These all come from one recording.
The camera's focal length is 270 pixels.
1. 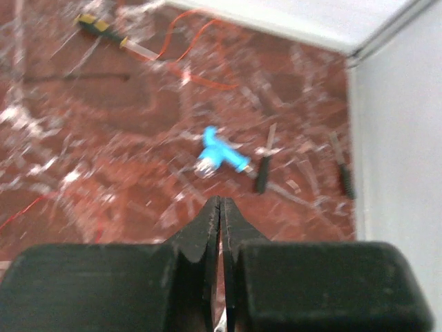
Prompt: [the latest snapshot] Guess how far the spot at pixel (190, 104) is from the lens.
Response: 50.1 centimetres

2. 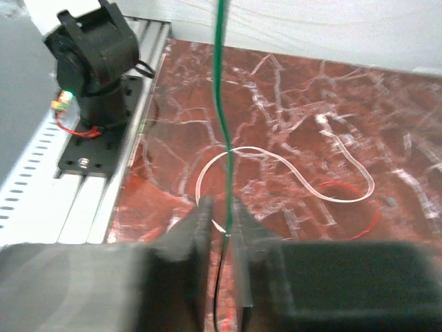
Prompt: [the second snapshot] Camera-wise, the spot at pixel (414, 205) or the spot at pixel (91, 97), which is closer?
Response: the spot at pixel (91, 97)

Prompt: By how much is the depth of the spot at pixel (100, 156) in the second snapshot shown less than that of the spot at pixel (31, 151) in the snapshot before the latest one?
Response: 7.2 centimetres

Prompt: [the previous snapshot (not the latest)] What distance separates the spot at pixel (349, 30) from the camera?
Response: 61.1 centimetres

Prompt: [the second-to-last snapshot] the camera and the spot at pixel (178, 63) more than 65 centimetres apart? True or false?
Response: false

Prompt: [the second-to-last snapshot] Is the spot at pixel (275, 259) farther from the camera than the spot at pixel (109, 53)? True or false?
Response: false

